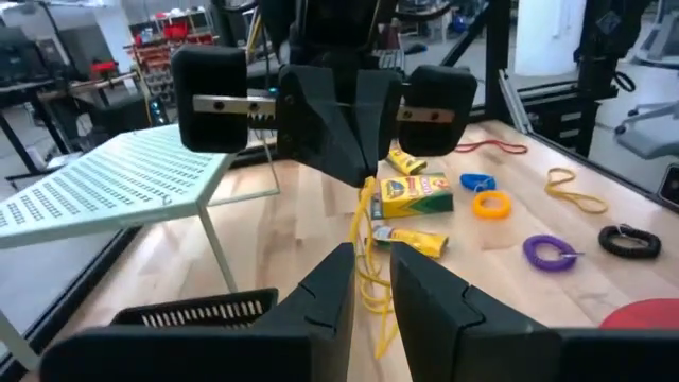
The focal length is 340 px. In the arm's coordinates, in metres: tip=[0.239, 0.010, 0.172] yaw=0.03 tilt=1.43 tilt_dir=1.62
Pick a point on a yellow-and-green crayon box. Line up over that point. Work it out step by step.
Yellow-and-green crayon box: at (408, 195)
Spot straight below the gripper: below the image
Error right in the image ≈ 0.052 m
Error up in the image ≈ 0.333 m
Image right, in the arm's axes = (cos(yaw), sin(yaw)) = (cos(0.03), sin(0.03)) = (1.000, 0.030)
Image up, in the arm's axes = (-sin(yaw), cos(yaw)) = (-0.030, 1.000)
Move = error right · image right + error up · image up = 0.052 · (1.000, 0.030) + 0.333 · (-0.030, 1.000) = (0.042, 0.335) m
Goal = tip + move = (0.239, 0.010) + (0.042, 0.335) = (0.281, 0.345) m
Length of the move = √(0.042² + 0.335²) = 0.338 m
Lined up to begin with (within 0.02 m)? 0.338 ≥ 0.02, so no
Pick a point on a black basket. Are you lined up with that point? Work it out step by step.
Black basket: at (229, 311)
Spot straight below the gripper: below the image
Error right in the image ≈ -0.145 m
Error up in the image ≈ 0.141 m
Image right, in the arm's axes = (cos(yaw), sin(yaw)) = (cos(0.03), sin(0.03)) = (1.000, 0.030)
Image up, in the arm's axes = (-sin(yaw), cos(yaw)) = (-0.030, 1.000)
Move = error right · image right + error up · image up = -0.145 · (1.000, 0.030) + 0.141 · (-0.030, 1.000) = (-0.149, 0.137) m
Goal = tip + move = (0.239, 0.010) + (-0.149, 0.137) = (0.090, 0.147) m
Length of the move = √((-0.149)² + 0.137²) = 0.202 m
Lined up (within 0.02 m)? 0.202 ≥ 0.02, so no
